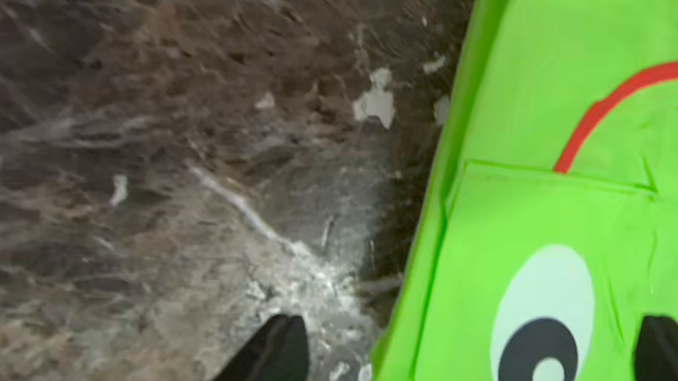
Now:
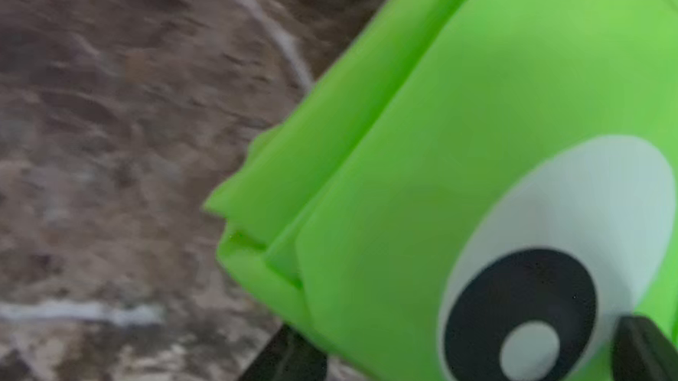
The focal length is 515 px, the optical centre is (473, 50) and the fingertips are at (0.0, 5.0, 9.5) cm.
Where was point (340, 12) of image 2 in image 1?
[273, 173]
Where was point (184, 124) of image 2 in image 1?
[180, 275]
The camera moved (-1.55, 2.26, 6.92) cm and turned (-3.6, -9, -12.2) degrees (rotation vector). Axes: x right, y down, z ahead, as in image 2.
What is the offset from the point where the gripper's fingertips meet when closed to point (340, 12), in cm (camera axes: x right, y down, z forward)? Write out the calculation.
Same point in image 1: (273, 173)
Lens distortion: small, but non-square pixels can throw off triangulation
Depth ≈ 10.9 cm
Right of the camera = (x - centre x) * depth / focal length = (340 - 473) * 10.9 / 515 = -2.8 cm
Down from the camera = (y - centre y) * depth / focal length = (12 - 50) * 10.9 / 515 = -0.8 cm
Offset = (right, down, depth) - fingertips = (-2.8, -0.8, 10.9) - (0.0, 5.0, 9.5) = (-2.8, -5.8, 1.4) cm
Between the fingers? no
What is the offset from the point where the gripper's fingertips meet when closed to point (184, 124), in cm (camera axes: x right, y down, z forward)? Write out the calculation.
Same point in image 1: (180, 275)
Lens distortion: small
Without the rotation = (180, 275) rotated by (3.6, 9, 12.2) degrees = (251, 170)
Shift in x = 251 - 184 = 67 px
Pixels from centre = 251 - 473 = -222 px
Depth = (focal length * move right - pixels from centre * move ahead) / shift = (515 * (-1.55) - (-222) * 6.92) / 67 = (-798.25 - (-1536.24)) / 67 = 737.99 / 67 = 11.0 cm
Right of the camera = (x - centre x) * depth / focal length = (184 - 473) * 11.0 / 515 = -6.2 cm
Down from the camera = (y - centre y) * depth / focal length = (124 - 50) * 11.0 / 515 = 1.6 cm
Offset = (right, down, depth) - fingertips = (-6.2, 1.6, 11.0) - (0.0, 5.0, 9.5) = (-6.2, -3.4, 1.5) cm
Between the fingers? no
